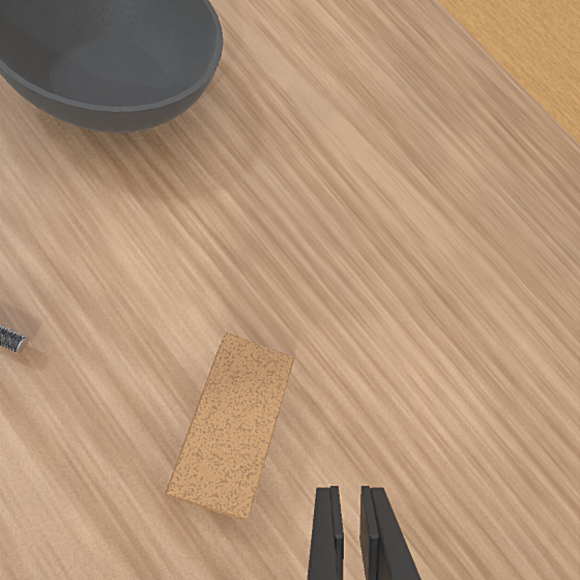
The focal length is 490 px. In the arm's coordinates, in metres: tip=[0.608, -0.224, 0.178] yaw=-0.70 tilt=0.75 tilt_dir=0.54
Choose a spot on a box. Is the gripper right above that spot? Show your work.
Box: at (232, 428)
Where the gripper would land, going straight down: (253, 511)
Offset right in the picture ≈ -0.015 m
Offset up in the picture ≈ 0.030 m
Picture right, in the arm's axes = (cos(yaw), sin(yaw)) = (cos(-0.70), sin(-0.70)) = (0.765, -0.644)
Picture up, in the arm's axes = (-sin(yaw), cos(yaw)) = (0.644, 0.765)
Move = offset right * picture right + offset up * picture up = -0.015 * (0.765, -0.644) + 0.030 * (0.644, 0.765) = (0.008, 0.033) m
Goal = tip + move = (0.608, -0.224) + (0.008, 0.033) = (0.616, -0.191) m
Distance to move = sqrt(0.008^2 + 0.033^2) = 0.034 m
Lined up (within 0.02 m)? 0.034 >= 0.02, so no
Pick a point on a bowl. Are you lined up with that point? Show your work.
Bowl: at (110, 58)
Where the gripper would land, going straight down: (253, 511)
Offset right in the picture ≈ -0.093 m
Offset up in the picture ≈ 0.242 m
Picture right, in the arm's axes = (cos(yaw), sin(yaw)) = (cos(-0.70), sin(-0.70)) = (0.765, -0.644)
Picture up, in the arm's axes = (-sin(yaw), cos(yaw)) = (0.644, 0.765)
Move = offset right * picture right + offset up * picture up = -0.093 * (0.765, -0.644) + 0.242 * (0.644, 0.765) = (0.085, 0.245) m
Goal = tip + move = (0.608, -0.224) + (0.085, 0.245) = (0.693, 0.021) m
Distance to move = sqrt(0.085^2 + 0.245^2) = 0.259 m
Lined up (within 0.02 m)? 0.259 >= 0.02, so no
